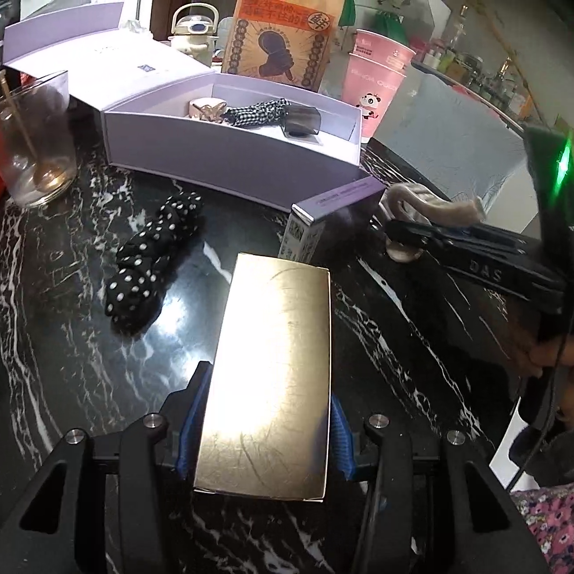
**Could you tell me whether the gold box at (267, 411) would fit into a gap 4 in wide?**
Yes

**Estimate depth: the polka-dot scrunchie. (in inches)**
Approx. 4.9 in

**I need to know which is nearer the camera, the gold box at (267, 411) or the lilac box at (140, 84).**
The gold box

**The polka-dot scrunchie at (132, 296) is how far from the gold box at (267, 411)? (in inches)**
Approx. 3.4 in

